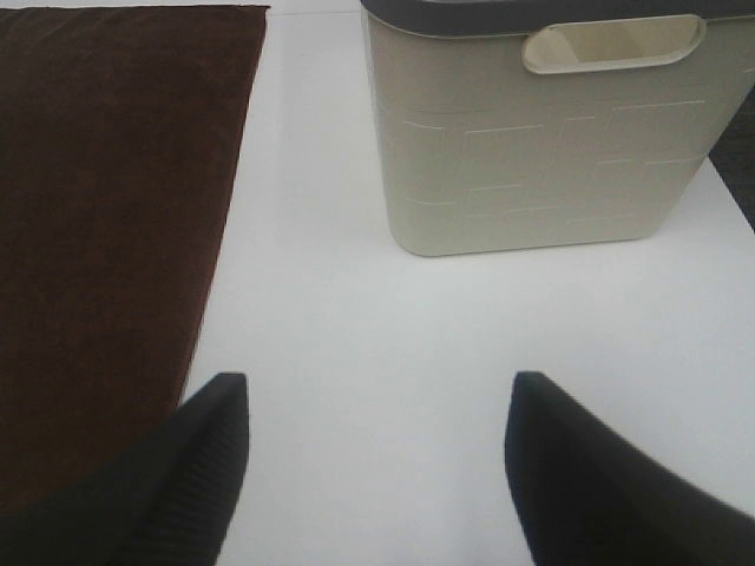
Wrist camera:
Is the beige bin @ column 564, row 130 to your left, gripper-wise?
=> no
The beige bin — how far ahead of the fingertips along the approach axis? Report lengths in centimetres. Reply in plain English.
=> The approach depth from the fingertips to the beige bin is about 23.6 centimetres.
